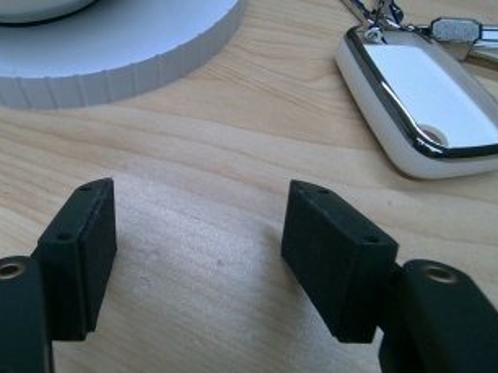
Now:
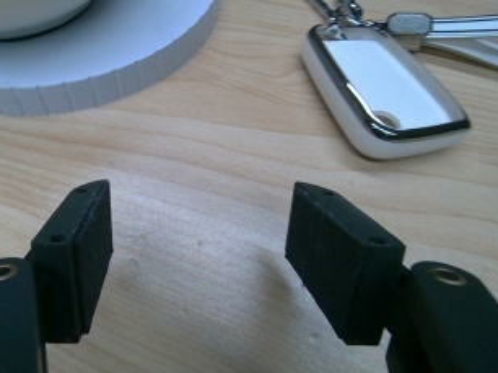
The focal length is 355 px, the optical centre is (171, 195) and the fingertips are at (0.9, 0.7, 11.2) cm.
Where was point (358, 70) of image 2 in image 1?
[400, 78]
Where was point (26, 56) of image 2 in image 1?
[36, 43]
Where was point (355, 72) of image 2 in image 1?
[397, 80]
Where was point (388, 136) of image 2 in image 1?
[434, 153]
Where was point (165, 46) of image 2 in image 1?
[188, 41]
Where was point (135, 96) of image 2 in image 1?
[153, 94]
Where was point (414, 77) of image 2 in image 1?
[462, 90]
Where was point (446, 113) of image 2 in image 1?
out of view
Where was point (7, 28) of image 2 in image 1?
[17, 12]
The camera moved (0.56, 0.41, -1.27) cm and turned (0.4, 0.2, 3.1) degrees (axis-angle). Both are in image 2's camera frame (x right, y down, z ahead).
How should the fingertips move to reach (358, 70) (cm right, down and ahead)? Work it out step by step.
In image 1: (400, 78)
Lens distortion: small
Corrected for the turn = (400, 78) rotated by (-0.4, -0.2, -3.1) degrees = (391, 69)
Shift in x = 391 − 358 = 33 px
Pixels from centre = 391 − 171 = 220 px
Depth = (focal length × move right − pixels from centre × move ahead) ÷ shift = (355 × 0.56 − 220 × (-1.27)) ÷ 33 = (198.8 − (-279.4)) ÷ 33 = 478.2 ÷ 33 = 14.5 cm
Right of the camera = (x − centre x) × depth ÷ focal length = (358 − 171) × 14.5 ÷ 355 = 7.6 cm
Down from the camera = (y − centre y) × depth ÷ focal length = (70 − 195) × 14.5 ÷ 355 = -5.1 cm
Offset = (right, down, depth) − fingertips = (7.6, -5.1, 14.5) − (0.9, 0.7, 11.2) = (6.7, -5.8, 3.3) cm
Between the fingers? no
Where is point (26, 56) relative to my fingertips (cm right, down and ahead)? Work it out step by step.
In image 1: (36, 43)
Lens distortion: small
Corrected for the turn = (36, 43) rotated by (-0.4, -0.2, -3.1) degrees = (27, 53)
Shift in y = 53 − 56 = -3 px, too small to triangulate
Estimated depth ≈ 14.7 cm
Right of the camera = (x − centre x) × depth ÷ focal length = (26 − 171) × 14.7 ÷ 355 = -6.0 cm
Down from the camera = (y − centre y) × depth ÷ focal length = (56 − 195) × 14.7 ÷ 355 = -5.8 cm
Offset = (right, down, depth) − fingertips = (-6.0, -5.8, 14.7) − (0.9, 0.7, 11.2) = (-6.9, -6.5, 3.5) cm
Between the fingers? no
